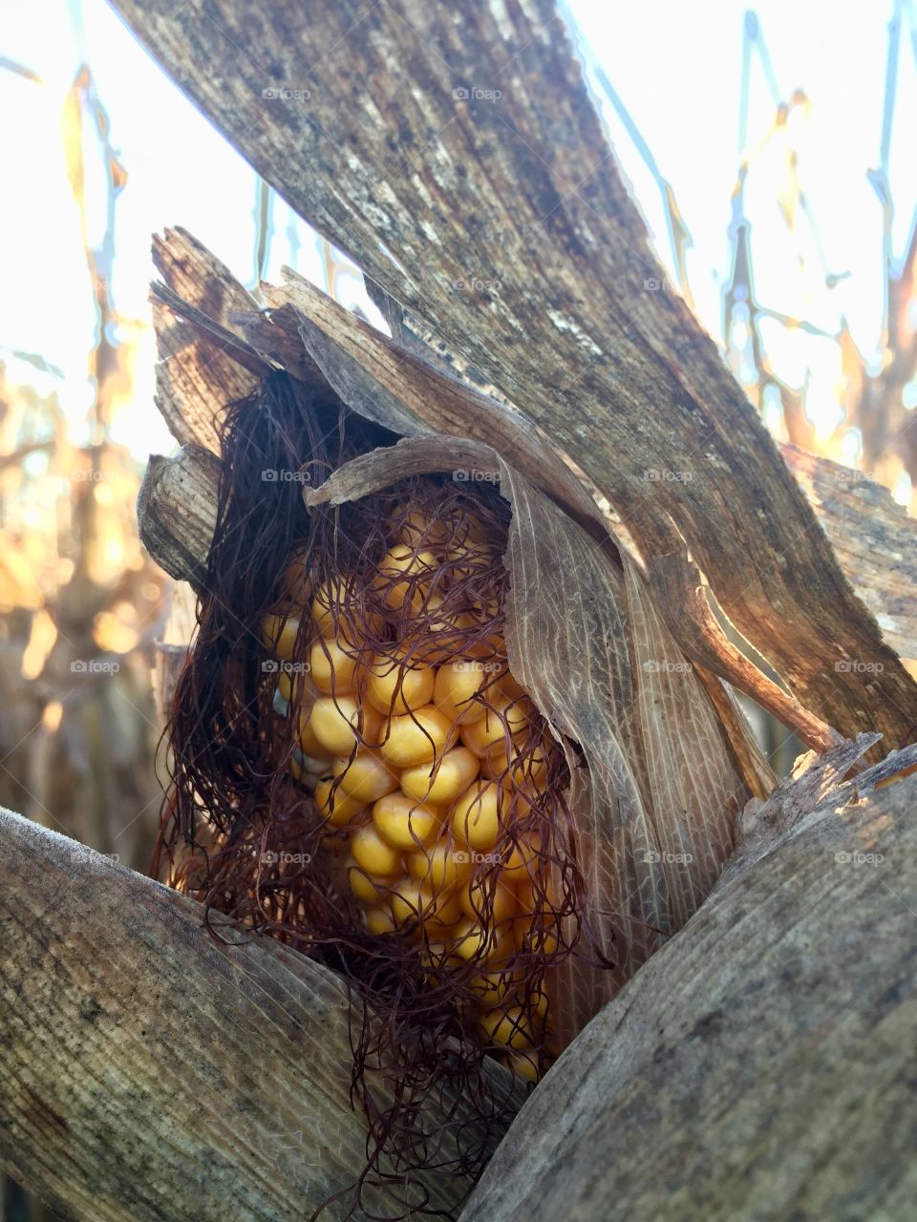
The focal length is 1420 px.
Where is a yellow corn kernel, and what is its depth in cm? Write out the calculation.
Pixel: (443, 779)
Edges: (402, 792), (477, 762)
Size in the image = sqrt((477 - 402)**2 + (792 - 762)**2) = 81 px
Real size ~ 1.3 cm
Depth = focal length * real size / size in the image = 1420 * 1.3 / 81 = 22.8 cm
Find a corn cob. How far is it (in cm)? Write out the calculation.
Pixel: (428, 760)
Edges: (365, 506), (521, 1073)
Size in the image = sqrt((521 - 365)**2 + (1073 - 506)**2) = 588 px
Real size ~ 9.3 cm
Depth = focal length * real size / size in the image = 1420 * 9.3 / 588 = 22.5 cm
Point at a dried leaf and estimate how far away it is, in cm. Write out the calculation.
Pixel: (604, 711)
Edges: (477, 443), (682, 921)
Size in the image = sqrt((682 - 477)**2 + (921 - 443)**2) = 520 px
Real size ~ 8.2 cm
Depth = focal length * real size / size in the image = 1420 * 8.2 / 520 = 22.4 cm
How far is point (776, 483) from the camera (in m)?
0.207
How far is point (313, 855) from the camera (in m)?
0.232
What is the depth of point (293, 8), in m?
0.173
